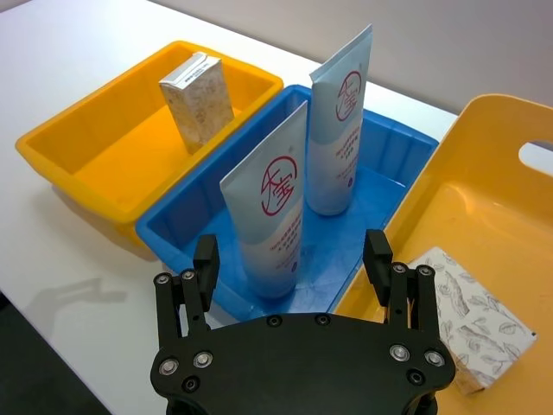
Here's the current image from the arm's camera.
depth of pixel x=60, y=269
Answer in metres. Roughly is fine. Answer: 0.34 m.
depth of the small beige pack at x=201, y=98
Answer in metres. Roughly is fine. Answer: 0.34 m.
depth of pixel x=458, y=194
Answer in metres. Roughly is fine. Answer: 0.37 m.
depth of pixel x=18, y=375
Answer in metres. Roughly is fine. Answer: 0.97 m.
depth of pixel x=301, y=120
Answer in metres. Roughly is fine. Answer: 0.19 m.
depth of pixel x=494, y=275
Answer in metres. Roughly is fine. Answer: 0.31 m.
